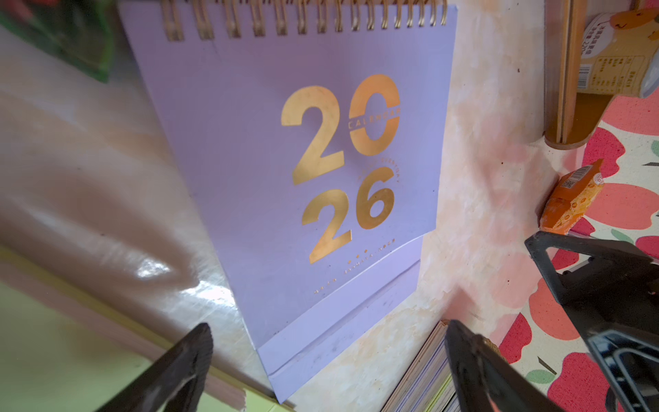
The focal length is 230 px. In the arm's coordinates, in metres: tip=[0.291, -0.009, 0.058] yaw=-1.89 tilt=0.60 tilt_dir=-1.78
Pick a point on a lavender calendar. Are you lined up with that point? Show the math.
Lavender calendar: at (300, 95)
Spot straight below the gripper: (287, 279)
Offset right in the image ≈ 0.011 m
Offset up in the image ≈ 0.085 m
Image right, in the arm's axes = (cos(yaw), sin(yaw)) = (cos(-1.89), sin(-1.89)) = (-0.314, -0.949)
Image up, in the arm's axes = (-sin(yaw), cos(yaw)) = (0.949, -0.314)
Move = offset right × image right + offset up × image up = 0.011 × (-0.314, -0.949) + 0.085 × (0.949, -0.314) = (0.077, -0.037) m
New position = tip + move = (0.291, -0.009) + (0.077, -0.037) = (0.368, -0.046) m
Length of the move = √(0.077² + (-0.037)²) = 0.085 m
Lined up (within 0.02 m)? 0.085 ≥ 0.02, so no
